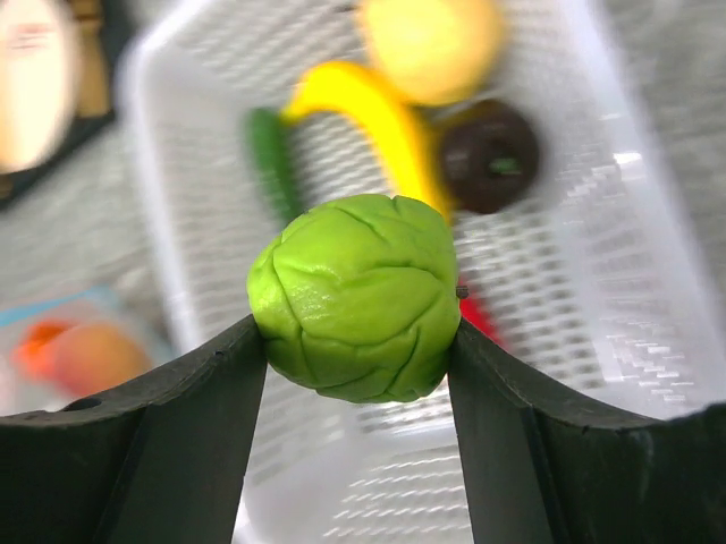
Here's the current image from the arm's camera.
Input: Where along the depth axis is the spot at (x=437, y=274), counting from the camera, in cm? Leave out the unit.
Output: 12.4
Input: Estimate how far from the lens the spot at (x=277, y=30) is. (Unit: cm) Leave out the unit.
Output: 29.1
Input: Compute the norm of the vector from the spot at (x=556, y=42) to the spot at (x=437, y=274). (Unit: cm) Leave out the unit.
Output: 14.1
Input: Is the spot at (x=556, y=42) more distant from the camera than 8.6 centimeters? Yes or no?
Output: yes
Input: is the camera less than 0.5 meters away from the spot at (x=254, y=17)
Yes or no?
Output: yes
